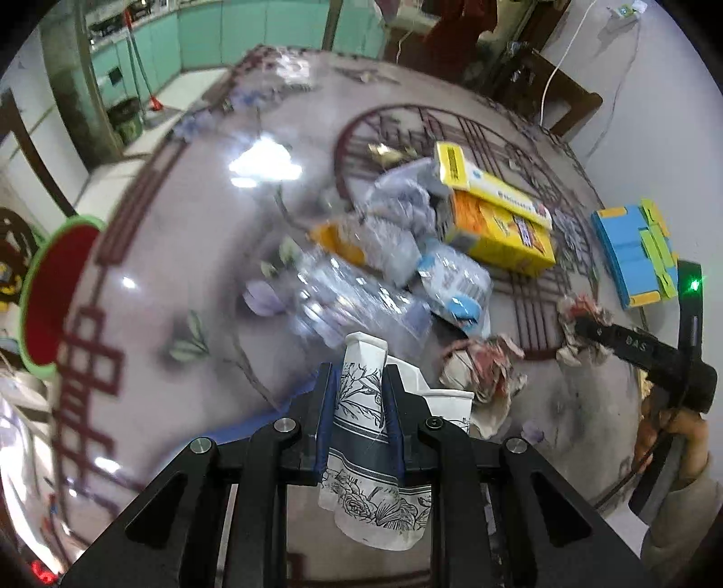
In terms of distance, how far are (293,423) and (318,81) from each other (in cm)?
49.5

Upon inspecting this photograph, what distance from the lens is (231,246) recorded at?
21.3 centimetres

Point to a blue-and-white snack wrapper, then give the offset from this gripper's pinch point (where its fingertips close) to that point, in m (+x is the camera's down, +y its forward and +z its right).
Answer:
[457,283], offset (-0.046, 0.082, 0.081)

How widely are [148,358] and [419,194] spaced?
251mm

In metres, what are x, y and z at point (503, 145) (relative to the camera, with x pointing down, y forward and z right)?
(-0.279, 0.402, 0.270)

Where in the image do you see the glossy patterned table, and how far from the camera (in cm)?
(190, 235), 20.8 cm

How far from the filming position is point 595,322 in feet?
0.659

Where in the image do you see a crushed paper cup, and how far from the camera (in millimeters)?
(367, 434), 90 millimeters

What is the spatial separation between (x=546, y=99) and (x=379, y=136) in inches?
30.52

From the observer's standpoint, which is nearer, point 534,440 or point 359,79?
point 534,440

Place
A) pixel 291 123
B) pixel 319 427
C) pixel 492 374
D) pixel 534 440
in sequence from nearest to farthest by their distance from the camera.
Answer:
1. pixel 319 427
2. pixel 492 374
3. pixel 534 440
4. pixel 291 123

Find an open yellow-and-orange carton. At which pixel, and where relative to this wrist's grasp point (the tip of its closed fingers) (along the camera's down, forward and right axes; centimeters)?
(497, 222), offset (-10.9, 11.2, 14.0)

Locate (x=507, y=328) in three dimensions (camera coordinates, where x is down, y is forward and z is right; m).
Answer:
(0.030, 0.241, 0.146)

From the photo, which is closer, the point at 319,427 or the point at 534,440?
the point at 319,427

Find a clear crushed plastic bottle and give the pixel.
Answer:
(357, 299)

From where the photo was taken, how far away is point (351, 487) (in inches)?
3.25

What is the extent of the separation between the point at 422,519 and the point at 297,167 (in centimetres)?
29.9

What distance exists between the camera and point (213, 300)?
0.193m

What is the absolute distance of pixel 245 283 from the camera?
0.204 meters

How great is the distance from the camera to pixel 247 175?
9.71 inches

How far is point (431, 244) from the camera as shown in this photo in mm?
231

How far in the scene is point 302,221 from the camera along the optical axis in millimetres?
237
